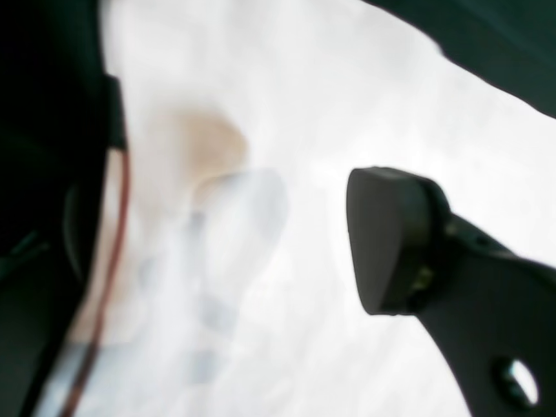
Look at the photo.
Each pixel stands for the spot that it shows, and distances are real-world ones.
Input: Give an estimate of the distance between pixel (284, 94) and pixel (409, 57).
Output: 6.2 cm
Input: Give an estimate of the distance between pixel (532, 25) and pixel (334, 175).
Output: 15.3 cm
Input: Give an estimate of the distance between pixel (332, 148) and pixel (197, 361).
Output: 9.4 cm
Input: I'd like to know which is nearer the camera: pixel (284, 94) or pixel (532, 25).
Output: pixel (284, 94)
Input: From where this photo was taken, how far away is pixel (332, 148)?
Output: 13.9 cm
